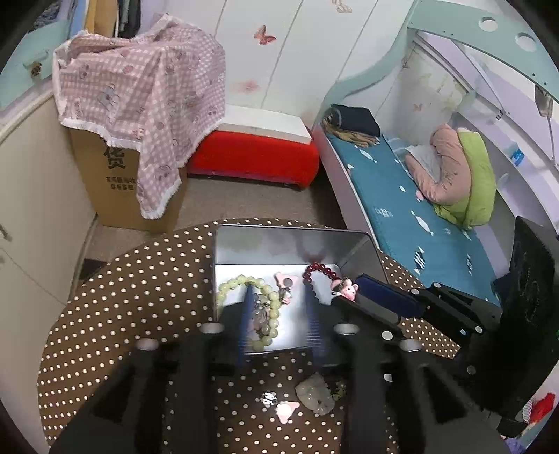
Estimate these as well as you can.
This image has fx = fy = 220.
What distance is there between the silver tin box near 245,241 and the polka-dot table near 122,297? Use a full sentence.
The distance of the silver tin box near 245,241 from the polka-dot table near 122,297 is about 5.2 in.
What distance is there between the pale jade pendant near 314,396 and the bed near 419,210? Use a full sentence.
The distance of the pale jade pendant near 314,396 from the bed near 419,210 is about 45.4 in.
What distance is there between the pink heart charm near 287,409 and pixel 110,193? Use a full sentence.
The distance of the pink heart charm near 287,409 from pixel 110,193 is about 39.8 in.
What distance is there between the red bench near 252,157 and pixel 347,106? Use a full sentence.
The distance of the red bench near 252,157 from pixel 347,106 is about 30.4 in.
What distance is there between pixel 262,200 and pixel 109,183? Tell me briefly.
The distance of pixel 262,200 from pixel 109,183 is about 34.1 in.
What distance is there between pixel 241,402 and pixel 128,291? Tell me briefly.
The distance of pixel 241,402 from pixel 128,291 is about 5.7 in.
